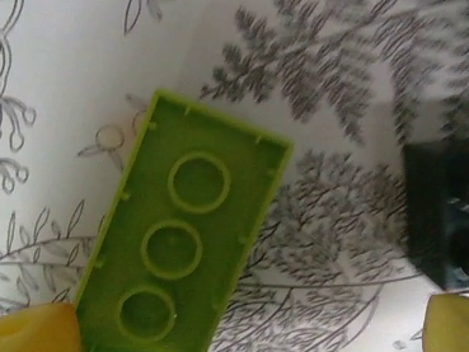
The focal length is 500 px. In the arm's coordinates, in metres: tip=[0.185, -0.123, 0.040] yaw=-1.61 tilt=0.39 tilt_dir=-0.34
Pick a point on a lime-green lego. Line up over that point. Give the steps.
Lime-green lego: at (181, 258)
Where the gripper would land: (242, 293)
Offset right in the picture ≈ -0.013 m
Offset up in the picture ≈ 0.008 m
Picture right, in the arm's axes = (cos(yaw), sin(yaw)) = (cos(-1.61), sin(-1.61)) = (-0.039, -0.999)
Picture up, in the arm's axes = (-sin(yaw), cos(yaw)) = (0.999, -0.039)
Move = offset right × picture right + offset up × picture up = -0.013 × (-0.039, -0.999) + 0.008 × (0.999, -0.039) = (0.008, 0.013) m
Target = tip + move = (0.185, -0.123) + (0.008, 0.013) = (0.193, -0.110) m
Length of the move = √(0.008² + 0.013²) = 0.015 m
Lined up before the move (within 0.02 m)? 0.015 < 0.02, so yes
